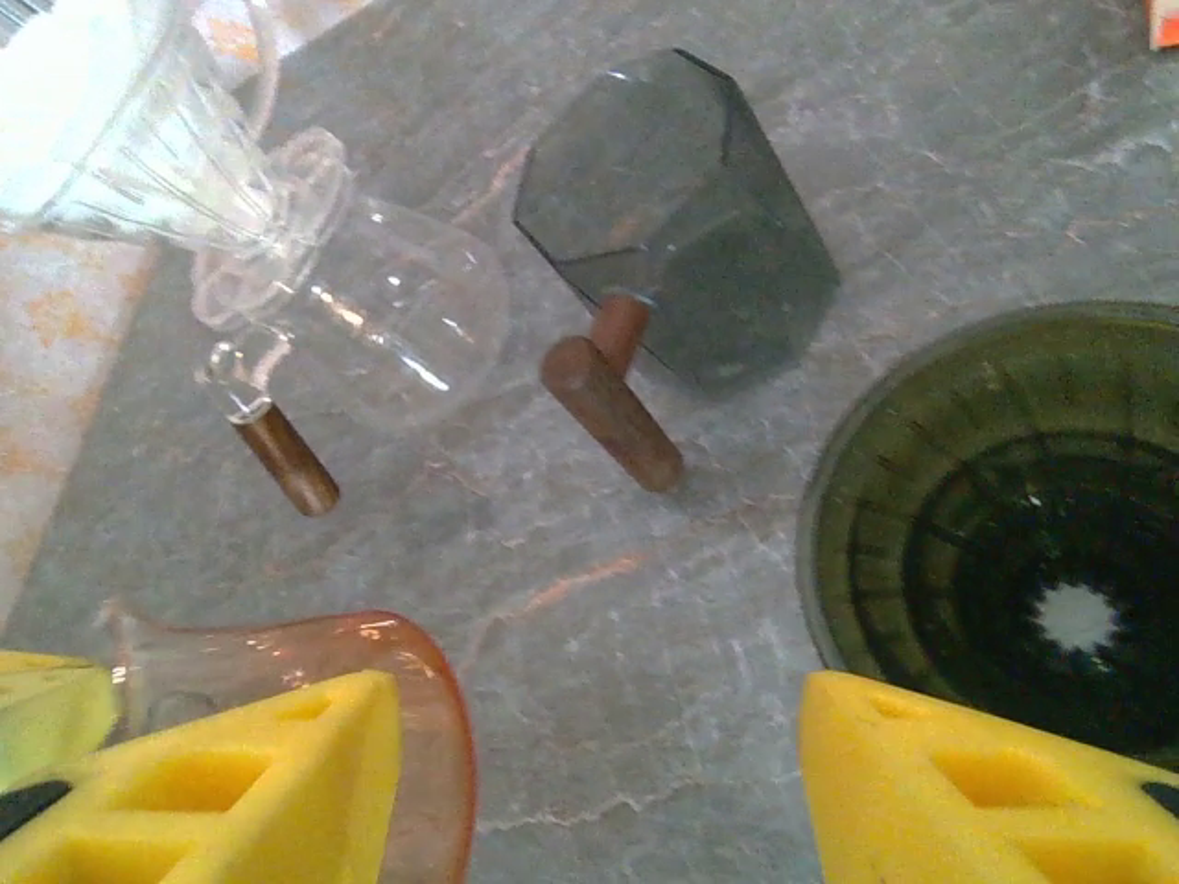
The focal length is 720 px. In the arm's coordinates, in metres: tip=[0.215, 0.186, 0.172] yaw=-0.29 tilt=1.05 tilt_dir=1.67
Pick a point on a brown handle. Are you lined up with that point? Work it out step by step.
Brown handle: pixel (288, 459)
Spot straight below the gripper: (898, 759)
Gap right in the picture: about -0.226 m
Gap up in the picture: about 0.130 m
Picture right, in the arm's axes = (cos(yaw), sin(yaw)) = (cos(-0.29), sin(-0.29)) = (0.958, -0.286)
Picture up, in the arm's axes = (-sin(yaw), cos(yaw)) = (0.286, 0.958)
Move = gap right * picture right + gap up * picture up = -0.226 * (0.958, -0.286) + 0.130 * (0.286, 0.958) = (-0.179, 0.189) m
Target = tip + move = (0.215, 0.186) + (-0.179, 0.189) = (0.036, 0.375) m
Distance to move = sqrt((-0.179)^2 + 0.189^2) = 0.260 m
Lined up (within 0.02 m)? 0.260 >= 0.02, so no
